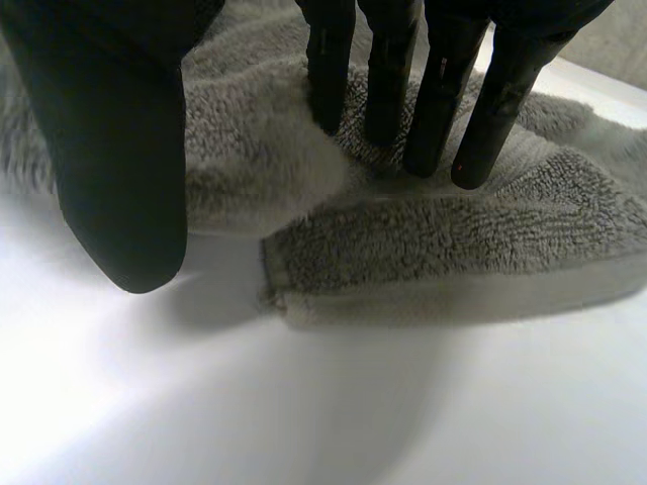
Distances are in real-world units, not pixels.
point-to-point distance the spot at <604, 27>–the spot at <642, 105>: 0.172 m
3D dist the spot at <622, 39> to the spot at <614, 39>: 0.010 m
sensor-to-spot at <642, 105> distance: 0.496 m
